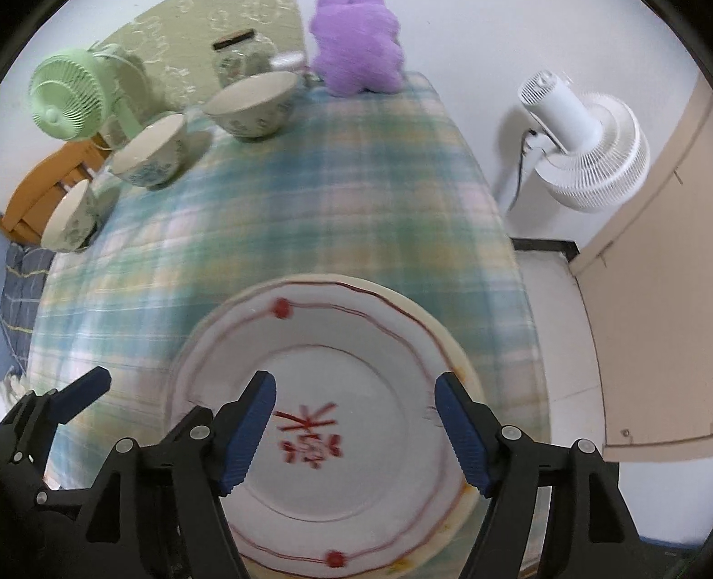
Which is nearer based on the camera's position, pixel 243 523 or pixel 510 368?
pixel 243 523

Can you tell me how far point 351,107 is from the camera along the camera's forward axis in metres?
0.338

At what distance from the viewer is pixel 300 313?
15.8 cm

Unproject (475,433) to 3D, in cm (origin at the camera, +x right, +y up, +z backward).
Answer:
(3.7, -4.4, -7.3)

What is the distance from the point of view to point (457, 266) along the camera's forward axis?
21.8 centimetres

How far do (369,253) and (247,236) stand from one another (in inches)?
4.52

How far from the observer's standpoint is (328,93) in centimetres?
35.9

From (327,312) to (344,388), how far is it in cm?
4.6

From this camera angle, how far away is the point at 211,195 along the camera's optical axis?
275 mm

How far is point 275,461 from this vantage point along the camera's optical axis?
0.140m

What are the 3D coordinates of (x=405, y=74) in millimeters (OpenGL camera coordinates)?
(90, 399, -398)

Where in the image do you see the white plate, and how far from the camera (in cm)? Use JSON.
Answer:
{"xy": [334, 429], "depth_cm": 14.7}

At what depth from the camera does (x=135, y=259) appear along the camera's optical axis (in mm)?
247

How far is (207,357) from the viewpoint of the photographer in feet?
0.480

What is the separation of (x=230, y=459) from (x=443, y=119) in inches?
16.09

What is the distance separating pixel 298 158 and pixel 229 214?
0.334ft

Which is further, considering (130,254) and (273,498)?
(130,254)

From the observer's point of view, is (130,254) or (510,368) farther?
(130,254)
